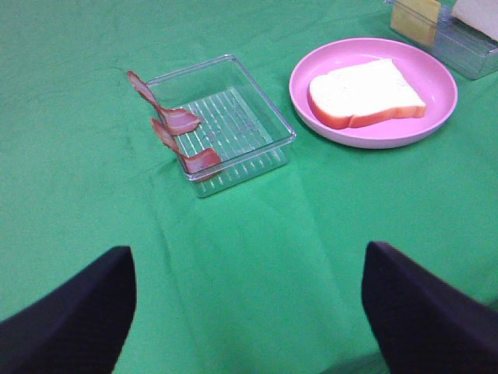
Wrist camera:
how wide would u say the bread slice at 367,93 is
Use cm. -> 13.1
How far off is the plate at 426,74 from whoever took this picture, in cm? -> 53.0
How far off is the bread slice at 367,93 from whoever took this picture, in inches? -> 19.6
